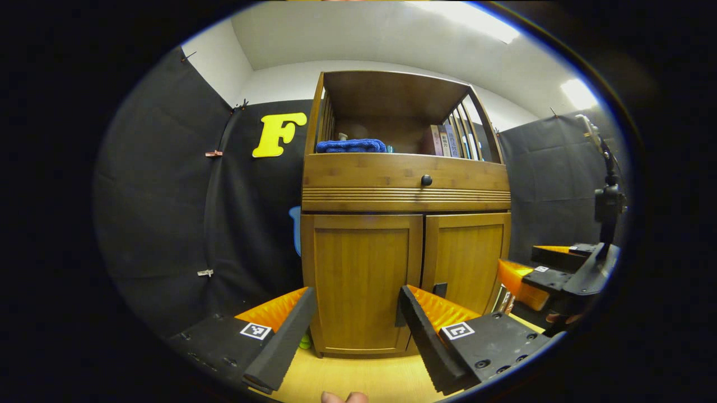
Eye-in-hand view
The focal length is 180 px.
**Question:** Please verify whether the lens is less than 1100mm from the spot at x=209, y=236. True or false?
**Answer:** True

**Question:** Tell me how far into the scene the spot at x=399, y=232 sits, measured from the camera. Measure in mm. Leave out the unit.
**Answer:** 390

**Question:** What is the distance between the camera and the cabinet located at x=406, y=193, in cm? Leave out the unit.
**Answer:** 39.1

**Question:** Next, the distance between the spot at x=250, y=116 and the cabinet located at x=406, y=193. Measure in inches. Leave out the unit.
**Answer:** 42.0

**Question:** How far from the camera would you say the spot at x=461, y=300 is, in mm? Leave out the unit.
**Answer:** 366

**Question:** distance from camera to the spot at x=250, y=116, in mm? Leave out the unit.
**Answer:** 832

